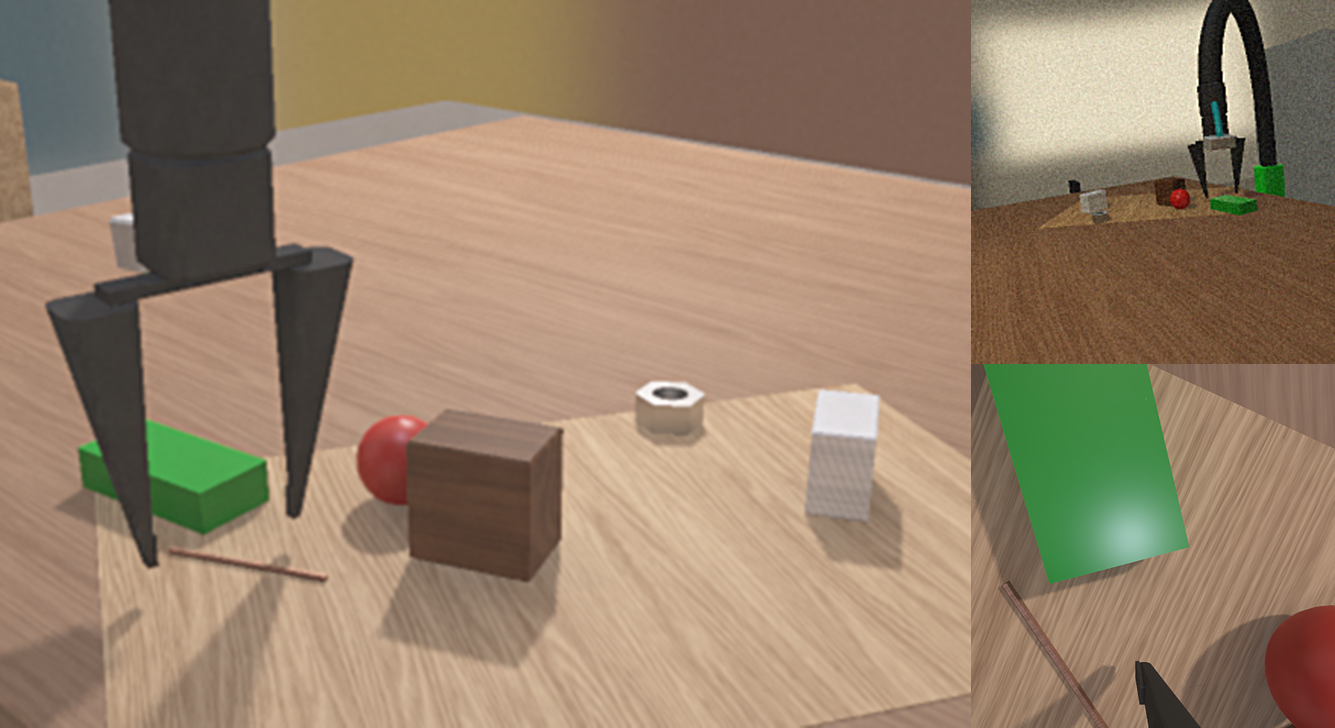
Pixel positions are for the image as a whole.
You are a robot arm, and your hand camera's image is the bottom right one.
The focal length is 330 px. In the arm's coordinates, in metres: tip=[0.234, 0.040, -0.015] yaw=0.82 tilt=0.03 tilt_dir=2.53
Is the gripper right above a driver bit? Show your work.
Driver bit: pixel (1054, 654)
Going straight down, the gripper lands at: (1046, 652)
Error right in the image ≈ 0.004 m
Error up in the image ≈ 0.001 m
Image right, in the arm's axes = (cos(yaw), sin(yaw)) = (cos(0.82), sin(0.82)) = (0.682, 0.731)
Image up, in the arm's axes = (-sin(yaw), cos(yaw)) = (-0.731, 0.682)
Move = error right · image right + error up · image up = 0.004 · (0.682, 0.731) + 0.001 · (-0.731, 0.682) = (0.002, 0.004) m
New position = tip + move = (0.234, 0.040) + (0.002, 0.004) = (0.236, 0.044) m
Distance to move = √(0.002² + 0.004²) = 0.004 m
Lined up (within 0.02 m)? 0.004 < 0.02, so yes
